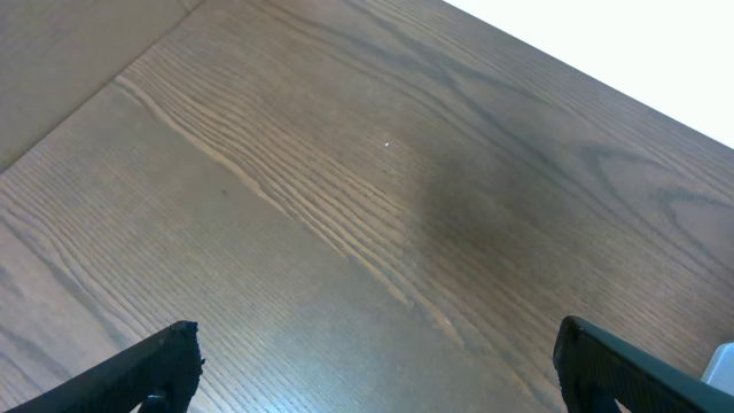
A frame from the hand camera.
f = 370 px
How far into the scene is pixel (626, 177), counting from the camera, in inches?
16.0 in.
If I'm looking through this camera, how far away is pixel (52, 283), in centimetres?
37.5 cm.
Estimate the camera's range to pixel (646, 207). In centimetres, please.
39.5 cm.
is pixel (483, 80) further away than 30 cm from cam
Yes.
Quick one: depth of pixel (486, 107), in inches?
17.4 in.
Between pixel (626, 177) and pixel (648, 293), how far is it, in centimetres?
12.6 cm.
